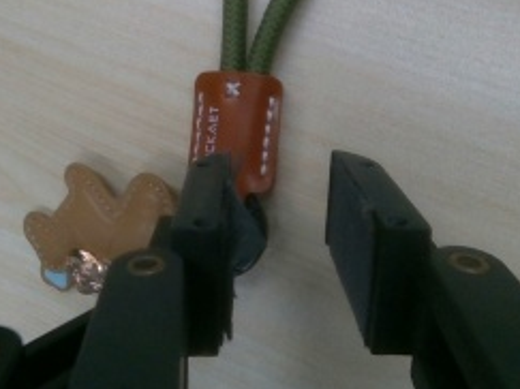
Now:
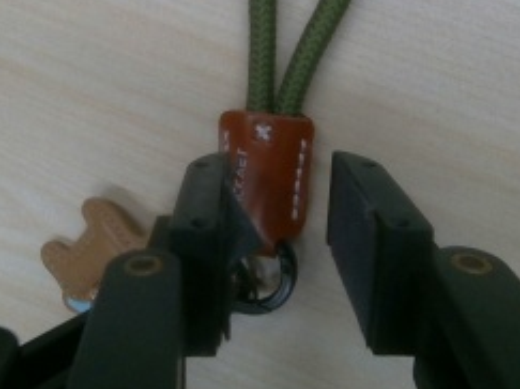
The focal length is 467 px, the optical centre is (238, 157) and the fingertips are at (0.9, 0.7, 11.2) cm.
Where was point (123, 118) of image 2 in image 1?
[107, 89]
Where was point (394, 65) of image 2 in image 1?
[356, 31]
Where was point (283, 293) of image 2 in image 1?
[254, 254]
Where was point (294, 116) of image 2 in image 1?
[262, 74]
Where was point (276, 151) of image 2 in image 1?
[246, 107]
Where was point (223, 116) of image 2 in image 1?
[198, 78]
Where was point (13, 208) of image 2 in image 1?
[2, 180]
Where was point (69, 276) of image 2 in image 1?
[48, 246]
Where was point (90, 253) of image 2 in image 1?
[69, 219]
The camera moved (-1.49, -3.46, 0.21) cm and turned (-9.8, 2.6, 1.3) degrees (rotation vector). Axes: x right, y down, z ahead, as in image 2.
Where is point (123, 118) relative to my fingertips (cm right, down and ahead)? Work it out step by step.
Same point in image 1: (107, 89)
Lens distortion: small
With the camera's turn undone = (107, 89) rotated by (9.8, -2.6, -1.3) degrees = (75, 6)
Parallax in y = 6 - 118 = -112 px
Pixels from centre = 6 - 157 = -151 px
Depth = (focal length * move down - pixels from centre * move ahead) / parallax = (467 * (-3.46) - (-151) * 0.21) / (-112) = (-1615.82 - (-31.71)) / (-112) = -1584.11 / (-112) = 14.1 cm
Right of the camera = (x - centre x) * depth / focal length = (123 - 238) * 14.1 / 467 = -3.5 cm
Down from the camera = (y - centre y) * depth / focal length = (118 - 157) * 14.1 / 467 = -1.2 cm
Offset = (right, down, depth) - fingertips = (-3.5, -1.2, 14.1) - (0.9, 0.7, 11.2) = (-4.4, -1.9, 2.9) cm
Between the fingers? no
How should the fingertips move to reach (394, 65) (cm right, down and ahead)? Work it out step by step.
Same point in image 1: (356, 31)
Lens distortion: small
With the camera's turn undone = (356, 31) rotated by (9.8, -2.6, -1.3) degrees = (337, -60)
Parallax in y = -60 - 65 = -125 px
Pixels from centre = -60 - 157 = -217 px
Depth = (focal length * move down - pixels from centre * move ahead) / parallax = (467 * (-3.46) - (-217) * 0.21) / (-125) = (-1615.82 - (-45.57)) / (-125) = -1570.25 / (-125) = 12.6 cm
Right of the camera = (x - centre x) * depth / focal length = (394 - 238) * 12.6 / 467 = 4.2 cm
Down from the camera = (y - centre y) * depth / focal length = (65 - 157) * 12.6 / 467 = -2.5 cm
Offset = (right, down, depth) - fingertips = (4.2, -2.5, 12.6) - (0.9, 0.7, 11.2) = (3.3, -3.2, 1.4) cm
Between the fingers? no
